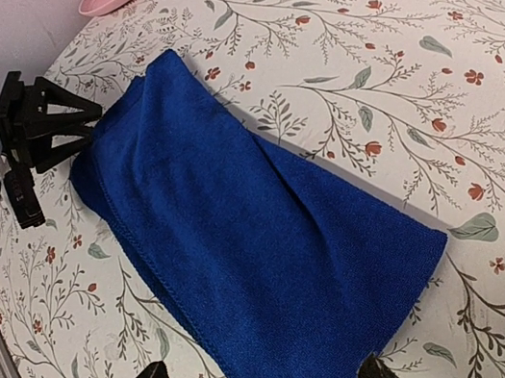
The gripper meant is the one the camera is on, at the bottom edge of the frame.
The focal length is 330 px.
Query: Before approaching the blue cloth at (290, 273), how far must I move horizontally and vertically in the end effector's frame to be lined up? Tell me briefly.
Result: Go 1.8 centimeters to the right and 3.1 centimeters down.
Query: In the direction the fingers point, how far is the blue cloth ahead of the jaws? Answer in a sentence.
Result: The forward distance from the fingertips along the tool axis to the blue cloth is 9.9 centimeters.
